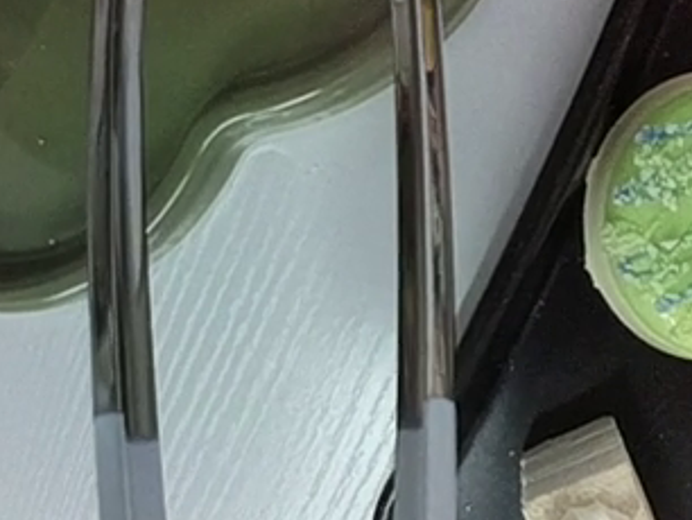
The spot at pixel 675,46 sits 7.2 inches from the camera.
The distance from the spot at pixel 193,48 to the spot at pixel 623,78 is 4.4 inches.
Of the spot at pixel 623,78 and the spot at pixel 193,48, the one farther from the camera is the spot at pixel 193,48.
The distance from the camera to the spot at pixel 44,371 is 9.1 inches.
